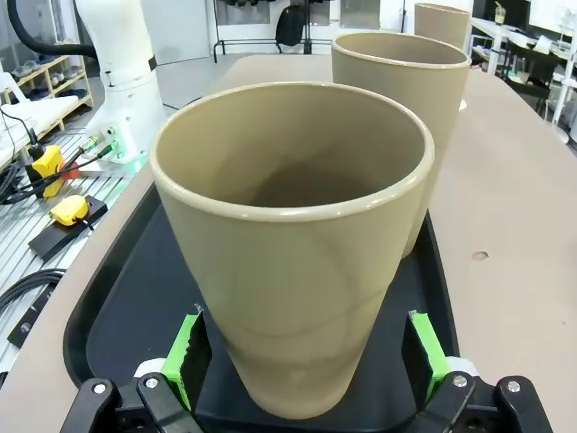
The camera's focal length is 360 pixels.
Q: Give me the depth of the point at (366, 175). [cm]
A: 14.0 cm from the camera.
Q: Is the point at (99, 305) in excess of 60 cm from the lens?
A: no
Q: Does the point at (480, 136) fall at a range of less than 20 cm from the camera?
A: no
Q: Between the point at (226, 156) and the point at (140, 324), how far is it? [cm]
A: approx 16.1 cm
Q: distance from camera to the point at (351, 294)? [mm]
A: Close to 100 mm.
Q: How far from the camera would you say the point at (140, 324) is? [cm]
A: Somewhere near 23.8 cm.
